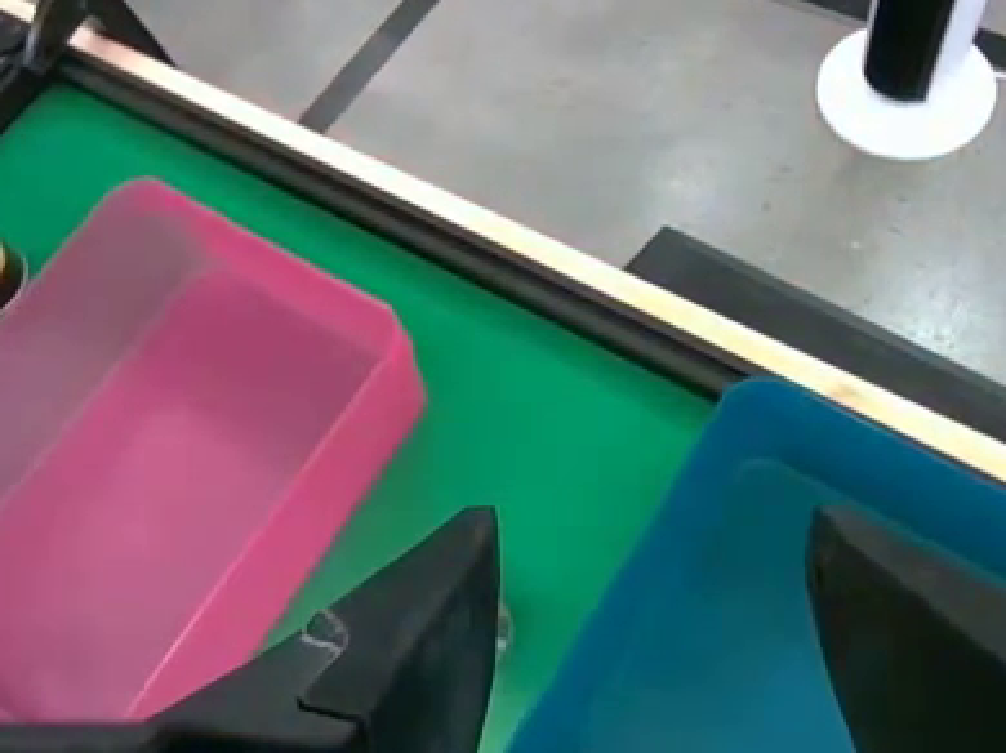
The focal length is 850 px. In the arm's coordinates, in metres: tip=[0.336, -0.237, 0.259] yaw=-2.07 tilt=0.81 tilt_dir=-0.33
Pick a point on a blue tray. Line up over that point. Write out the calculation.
Blue tray: pixel (733, 658)
Spot straight below the gripper: (736, 720)
Offset right in the image ~ 0.000 m
Offset up in the image ~ 0.025 m
Image right, in the arm's axes = (cos(yaw), sin(yaw)) = (cos(-2.07), sin(-2.07)) = (-0.479, -0.878)
Image up, in the arm's axes = (-sin(yaw), cos(yaw)) = (0.878, -0.479)
Move = offset right * image right + offset up * image up = 0.000 * (-0.479, -0.878) + 0.025 * (0.878, -0.479) = (0.022, -0.012) m
New position = tip + move = (0.336, -0.237) + (0.022, -0.012) = (0.358, -0.249) m
Length of the move = sqrt(0.022**2 + (-0.012)**2) = 0.025 m
Lined up before moving (within 0.02 m)? 0.025 >= 0.02, so no
